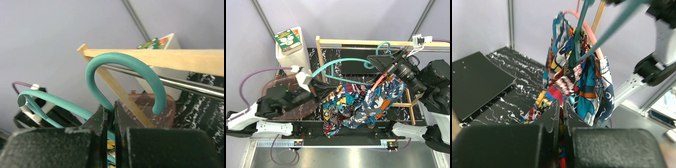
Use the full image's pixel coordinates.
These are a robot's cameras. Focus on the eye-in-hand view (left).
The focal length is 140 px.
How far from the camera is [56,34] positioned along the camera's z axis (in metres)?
0.741

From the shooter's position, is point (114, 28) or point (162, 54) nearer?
point (162, 54)

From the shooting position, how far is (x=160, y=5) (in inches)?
28.94

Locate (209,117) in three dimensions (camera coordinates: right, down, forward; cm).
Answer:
(43.5, 14.3, 61.6)

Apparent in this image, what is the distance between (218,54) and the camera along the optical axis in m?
0.074

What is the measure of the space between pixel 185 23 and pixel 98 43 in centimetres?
50.2

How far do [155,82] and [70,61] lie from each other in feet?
2.575

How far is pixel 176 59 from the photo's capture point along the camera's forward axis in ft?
0.321

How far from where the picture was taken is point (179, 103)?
0.759 metres

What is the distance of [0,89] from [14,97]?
0.227 feet

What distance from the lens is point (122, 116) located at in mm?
97

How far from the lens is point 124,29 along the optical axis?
91.8 cm

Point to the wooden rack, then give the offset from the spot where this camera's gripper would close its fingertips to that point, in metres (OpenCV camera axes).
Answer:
(157, 57), offset (0.039, -0.043, -0.033)

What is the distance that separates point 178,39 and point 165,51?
0.842m

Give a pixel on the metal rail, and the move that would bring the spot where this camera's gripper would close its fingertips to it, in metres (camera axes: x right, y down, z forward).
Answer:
(190, 86), offset (0.065, -0.019, -0.038)

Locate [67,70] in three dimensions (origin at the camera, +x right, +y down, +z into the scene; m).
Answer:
(-0.271, -0.086, 0.806)

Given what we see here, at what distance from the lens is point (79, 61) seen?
828 millimetres

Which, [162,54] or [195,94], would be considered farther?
[195,94]

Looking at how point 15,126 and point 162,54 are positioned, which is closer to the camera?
point 162,54
